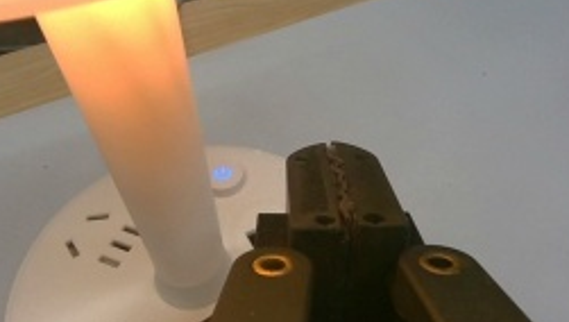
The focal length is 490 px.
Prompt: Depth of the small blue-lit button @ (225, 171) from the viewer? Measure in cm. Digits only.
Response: 17.5

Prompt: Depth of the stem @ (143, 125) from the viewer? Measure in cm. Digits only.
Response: 9.3

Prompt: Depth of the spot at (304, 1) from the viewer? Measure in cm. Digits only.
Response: 34.7

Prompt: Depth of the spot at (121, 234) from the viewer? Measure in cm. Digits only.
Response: 16.0

